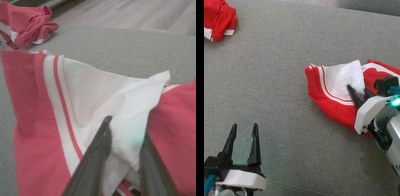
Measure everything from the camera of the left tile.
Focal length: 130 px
Prompt: If I'm looking through this camera, how far away is the surface at 127,80 (inches)?
Response: 5 inches.

Prompt: Find the distance between the surface at 126,26 and the camera. Use inches.
Response: 46 inches.

Prompt: Find out if the surface at 137,18 is farther than 28 inches from the camera
Return a boolean.
Response: True

Prompt: Looking at this photo, what's the depth of the surface at 3,110 (inches)?
Response: 9 inches.

Prompt: Depth to the surface at 79,89, please. Use inches.
Response: 5 inches.

